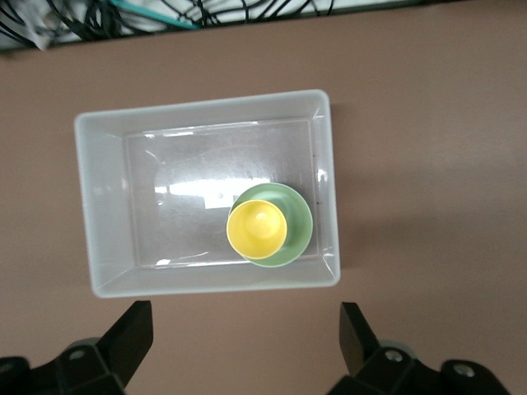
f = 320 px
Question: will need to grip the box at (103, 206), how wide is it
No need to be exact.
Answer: roughly 33 centimeters

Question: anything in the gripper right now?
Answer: No, nothing.

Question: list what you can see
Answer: A translucent plastic bin, a yellow cup or bowl, a green bowl, some cables and two black gripper fingers.

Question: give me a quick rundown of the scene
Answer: A clear plastic tub sits on a plain brownish surface, with a small yellow cup or bowl resting in or on a green one inside it. Black gripper fingers show at the bottom corners, and a tangle of cables runs along the top edge.

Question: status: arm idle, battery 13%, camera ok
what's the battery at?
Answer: 13%

